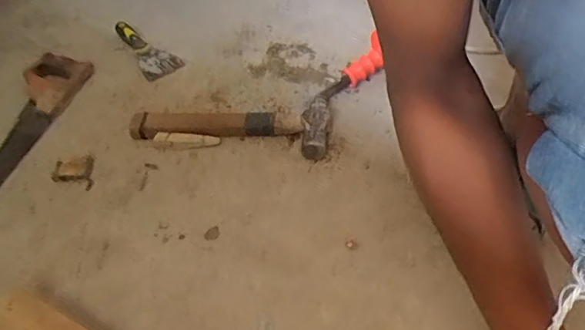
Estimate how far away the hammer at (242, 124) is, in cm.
71.8
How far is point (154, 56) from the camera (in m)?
0.895
